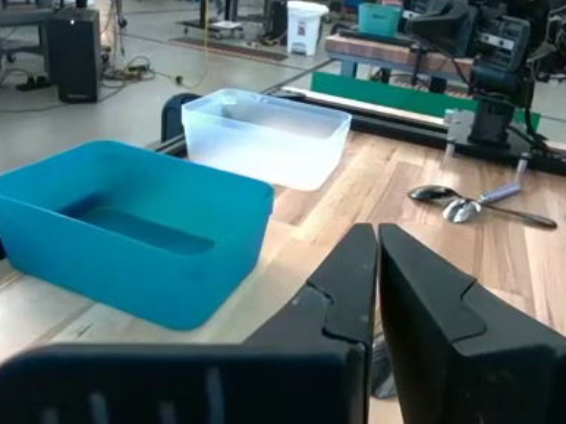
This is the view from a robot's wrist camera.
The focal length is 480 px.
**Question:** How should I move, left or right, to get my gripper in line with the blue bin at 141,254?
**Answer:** left

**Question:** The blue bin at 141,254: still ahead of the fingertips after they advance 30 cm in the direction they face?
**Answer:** No.

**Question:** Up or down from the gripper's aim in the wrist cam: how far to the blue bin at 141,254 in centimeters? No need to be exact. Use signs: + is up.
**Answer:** -10

